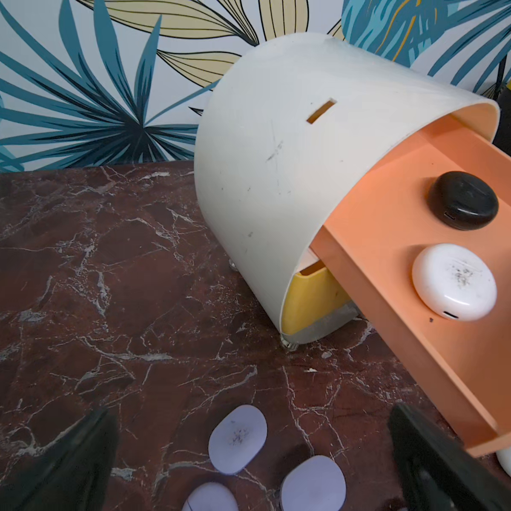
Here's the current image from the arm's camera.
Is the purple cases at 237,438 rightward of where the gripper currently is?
no
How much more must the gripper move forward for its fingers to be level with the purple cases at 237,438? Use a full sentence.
Projected onto the approach axis, the distance from the fingertips to the purple cases at 237,438 comes to 101 millimetres.
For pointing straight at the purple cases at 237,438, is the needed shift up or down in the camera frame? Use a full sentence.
To line up on the purple cases at 237,438, the camera view shows the gripper should go down.
